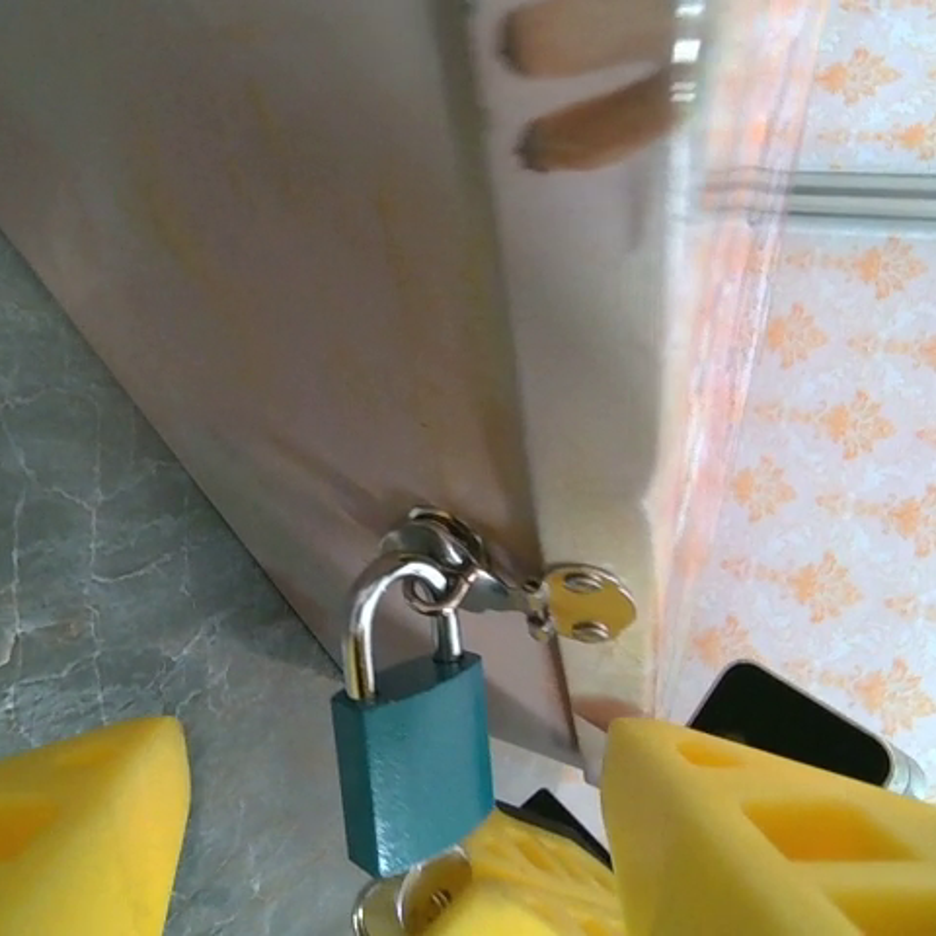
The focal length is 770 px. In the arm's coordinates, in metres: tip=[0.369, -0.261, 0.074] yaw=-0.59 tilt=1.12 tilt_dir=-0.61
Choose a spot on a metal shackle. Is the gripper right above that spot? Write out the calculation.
Metal shackle: at (396, 566)
Spot straight below the gripper: (346, 736)
Offset right in the image ≈ 0.016 m
Offset up in the image ≈ 0.016 m
Image right, in the arm's axes = (cos(yaw), sin(yaw)) = (cos(-0.59), sin(-0.59)) = (0.831, -0.556)
Image up, in the arm's axes = (-sin(yaw), cos(yaw)) = (0.556, 0.831)
Move = offset right · image right + offset up · image up = 0.016 · (0.831, -0.556) + 0.016 · (0.556, 0.831) = (0.022, 0.004) m
Goal = tip + move = (0.369, -0.261) + (0.022, 0.004) = (0.391, -0.257) m
Distance to move = √(0.022² + 0.004²) = 0.022 m
Lined up (within 0.02 m)? 0.022 ≥ 0.02, so no
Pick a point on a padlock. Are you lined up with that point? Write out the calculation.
Padlock: at (408, 720)
Spot straight below the gripper: (346, 736)
Offset right in the image ≈ 0.008 m
Offset up in the image ≈ -0.003 m
Image right, in the arm's axes = (cos(yaw), sin(yaw)) = (cos(-0.59), sin(-0.59)) = (0.831, -0.556)
Image up, in the arm's axes = (-sin(yaw), cos(yaw)) = (0.556, 0.831)
Move = offset right · image right + offset up · image up = 0.008 · (0.831, -0.556) + (-0.003) · (0.556, 0.831) = (0.005, -0.007) m
Goal = tip + move = (0.369, -0.261) + (0.005, -0.007) = (0.374, -0.268) m
Distance to move = √(0.005² + (-0.007)²) = 0.009 m
Lined up (within 0.02 m)? 0.009 < 0.02, so yes
